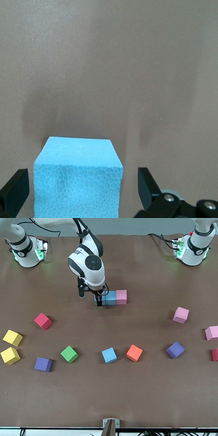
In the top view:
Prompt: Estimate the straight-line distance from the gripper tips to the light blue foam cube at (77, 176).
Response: roughly 4.5 cm

